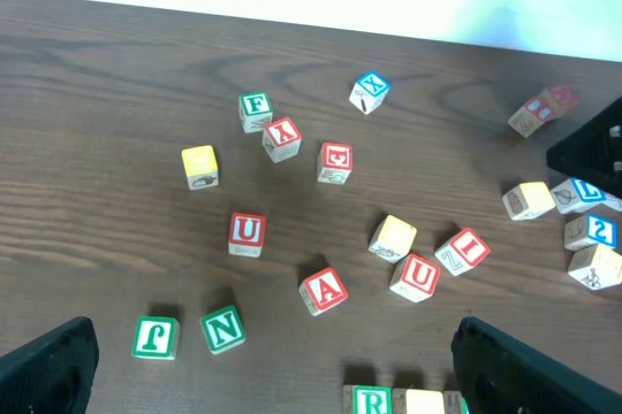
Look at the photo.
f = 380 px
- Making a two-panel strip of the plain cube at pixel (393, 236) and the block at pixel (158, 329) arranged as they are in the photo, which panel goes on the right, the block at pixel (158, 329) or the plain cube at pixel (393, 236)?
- The plain cube.
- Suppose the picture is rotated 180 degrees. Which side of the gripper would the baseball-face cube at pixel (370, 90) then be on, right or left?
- Left.
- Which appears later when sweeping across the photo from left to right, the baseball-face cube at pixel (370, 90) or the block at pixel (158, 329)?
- The baseball-face cube.
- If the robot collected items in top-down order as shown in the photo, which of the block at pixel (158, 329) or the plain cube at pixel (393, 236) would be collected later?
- The block.
